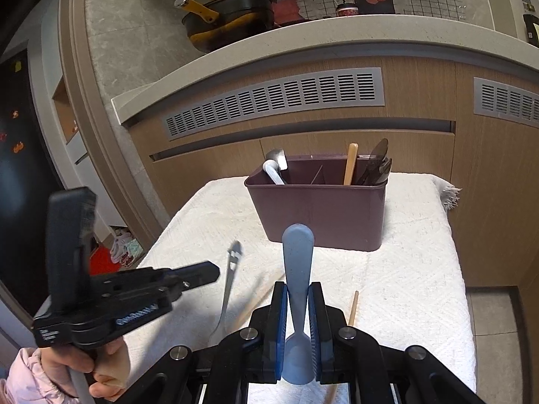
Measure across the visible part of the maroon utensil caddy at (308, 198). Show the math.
True span ≈ 17.5 cm
Edge pixels: (249, 193), (384, 205)
Span in the image = √((384 − 249)² + (205 − 193)²) = 136 px
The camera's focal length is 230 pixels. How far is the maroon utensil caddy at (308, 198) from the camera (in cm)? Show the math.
Distance = focal length × true span ÷ span in the image = 230 × 17.5 ÷ 136 = 29.6 cm
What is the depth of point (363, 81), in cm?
35.9
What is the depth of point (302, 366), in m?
0.103
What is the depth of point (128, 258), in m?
1.231
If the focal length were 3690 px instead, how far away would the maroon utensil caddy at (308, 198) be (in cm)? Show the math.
Distance = focal length × true span ÷ span in the image = 3690 × 17.5 ÷ 136 = 474.8 cm
